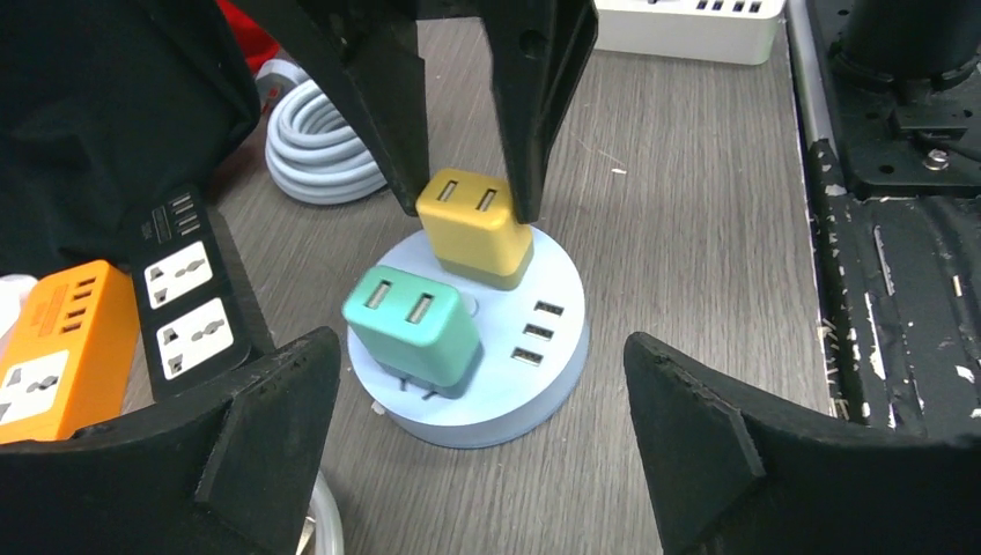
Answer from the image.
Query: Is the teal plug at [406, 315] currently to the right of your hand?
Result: no
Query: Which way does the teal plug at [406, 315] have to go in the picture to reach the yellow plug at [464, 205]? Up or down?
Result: up
